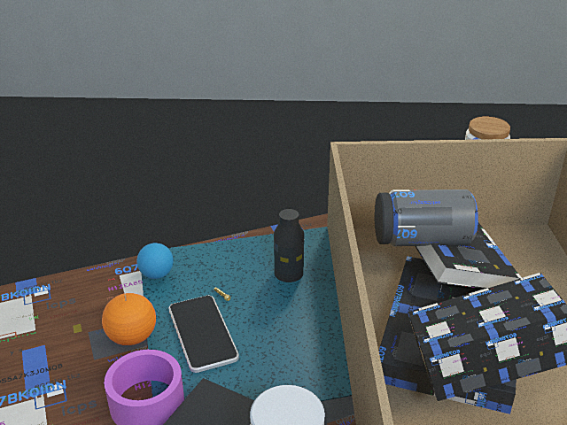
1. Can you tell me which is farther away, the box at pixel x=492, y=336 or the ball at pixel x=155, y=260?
the ball
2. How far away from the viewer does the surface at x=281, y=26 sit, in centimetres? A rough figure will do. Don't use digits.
three hundred fifty-three centimetres
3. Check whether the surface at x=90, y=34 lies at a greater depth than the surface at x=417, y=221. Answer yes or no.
yes
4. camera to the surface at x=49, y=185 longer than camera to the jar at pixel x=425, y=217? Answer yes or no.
yes
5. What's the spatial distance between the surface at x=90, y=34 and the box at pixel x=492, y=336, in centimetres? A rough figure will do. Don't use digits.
three hundred twenty-seven centimetres
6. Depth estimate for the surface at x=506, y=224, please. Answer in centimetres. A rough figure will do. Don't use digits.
one hundred twenty-one centimetres
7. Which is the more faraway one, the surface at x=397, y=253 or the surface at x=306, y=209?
the surface at x=306, y=209
